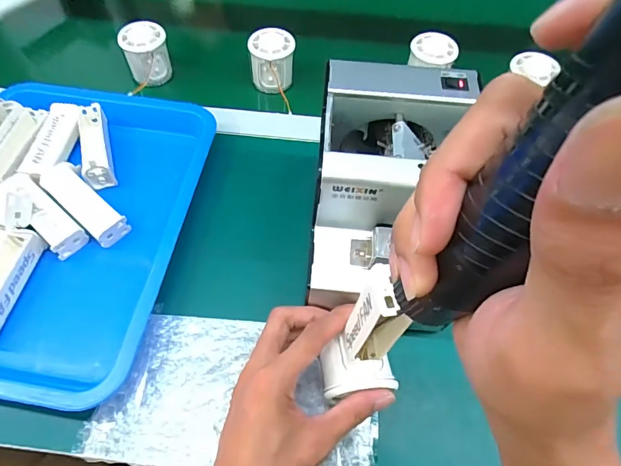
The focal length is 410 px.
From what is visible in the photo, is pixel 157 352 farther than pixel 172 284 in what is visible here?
No

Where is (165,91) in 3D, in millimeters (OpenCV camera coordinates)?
(-507, -492, 1417)

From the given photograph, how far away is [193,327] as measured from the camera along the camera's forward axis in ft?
1.21

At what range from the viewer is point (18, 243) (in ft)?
1.21

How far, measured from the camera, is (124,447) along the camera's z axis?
31.6 centimetres

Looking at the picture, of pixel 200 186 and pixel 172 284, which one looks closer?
pixel 172 284

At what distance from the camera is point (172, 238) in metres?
0.38

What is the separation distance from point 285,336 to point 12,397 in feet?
0.67

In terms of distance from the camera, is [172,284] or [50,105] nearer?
[172,284]

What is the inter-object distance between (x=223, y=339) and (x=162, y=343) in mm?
53

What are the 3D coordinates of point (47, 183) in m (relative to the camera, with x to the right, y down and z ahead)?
(-0.272, -0.051, 0.413)

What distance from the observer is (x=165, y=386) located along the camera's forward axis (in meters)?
0.34

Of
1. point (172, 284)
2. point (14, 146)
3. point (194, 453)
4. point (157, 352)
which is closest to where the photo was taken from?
point (194, 453)

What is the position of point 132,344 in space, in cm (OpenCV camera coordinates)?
(-14.4, 9.0, 32.7)

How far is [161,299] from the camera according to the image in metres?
0.38

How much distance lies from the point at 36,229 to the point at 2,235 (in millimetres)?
27

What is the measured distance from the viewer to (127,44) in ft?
1.67

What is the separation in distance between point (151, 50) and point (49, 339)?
1.182ft

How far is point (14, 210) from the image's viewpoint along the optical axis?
368 mm

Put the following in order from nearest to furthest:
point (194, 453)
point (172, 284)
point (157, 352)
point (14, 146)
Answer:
point (194, 453)
point (157, 352)
point (172, 284)
point (14, 146)

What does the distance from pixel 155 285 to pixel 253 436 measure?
0.512 ft

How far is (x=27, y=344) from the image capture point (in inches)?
13.94

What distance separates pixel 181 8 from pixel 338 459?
4.638 ft
